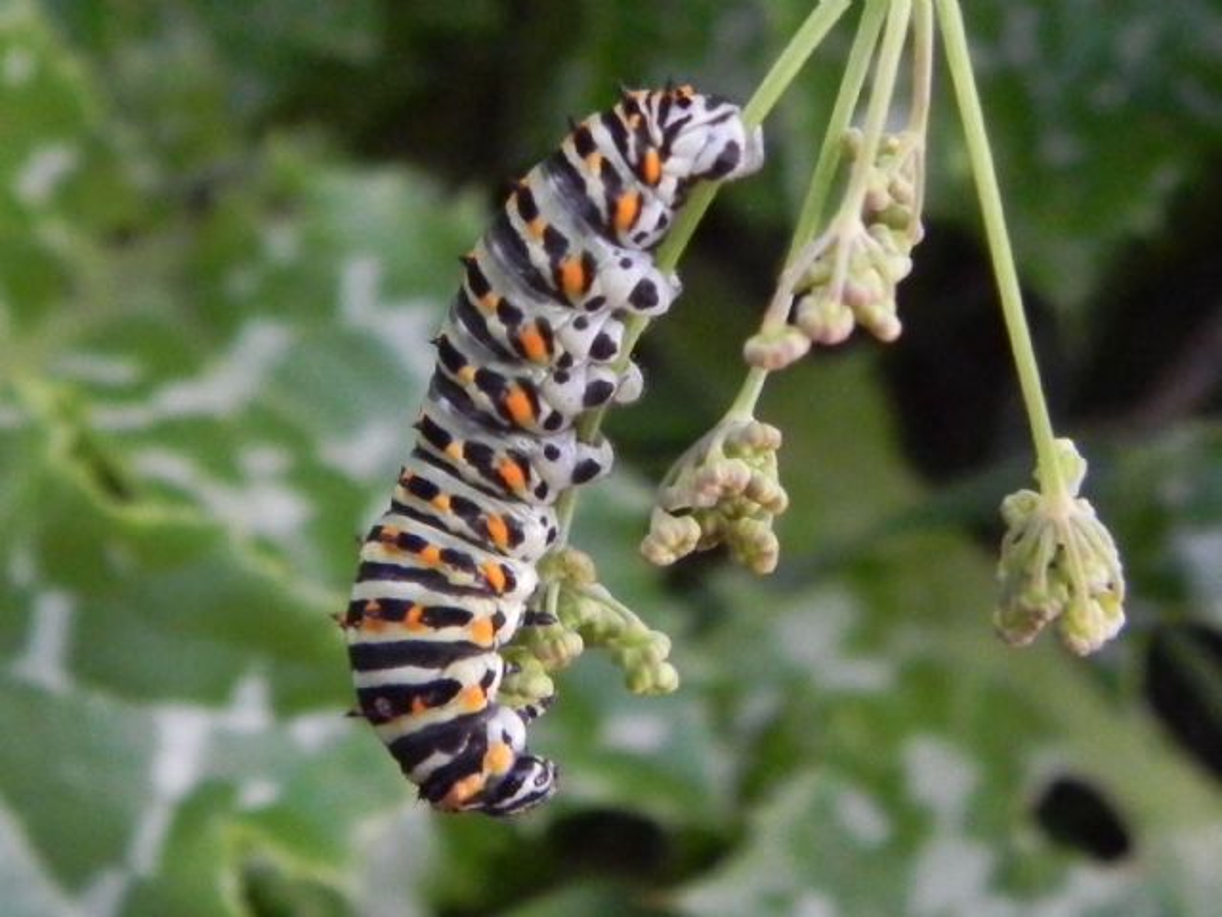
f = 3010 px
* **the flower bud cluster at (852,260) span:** 14 millimeters
